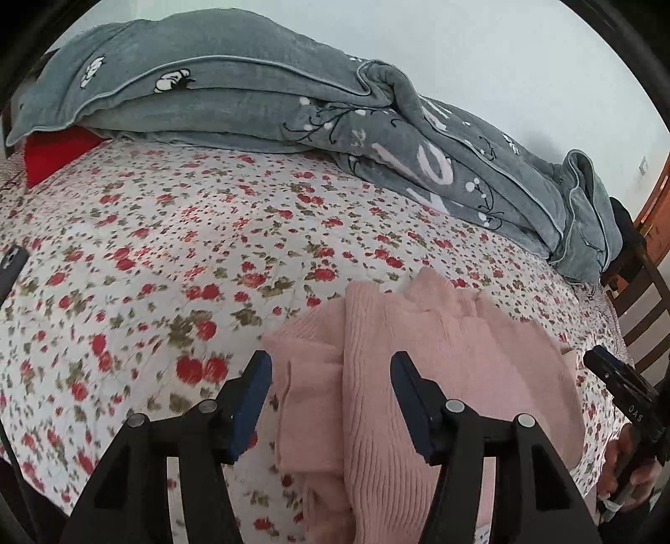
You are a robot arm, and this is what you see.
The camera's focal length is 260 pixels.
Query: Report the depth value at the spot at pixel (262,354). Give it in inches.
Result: About 4.2 in
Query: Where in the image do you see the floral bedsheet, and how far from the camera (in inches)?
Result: (176,234), 9.8 in
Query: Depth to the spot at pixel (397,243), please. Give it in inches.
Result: About 14.2 in
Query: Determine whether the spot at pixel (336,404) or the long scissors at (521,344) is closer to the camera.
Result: Long scissors not found
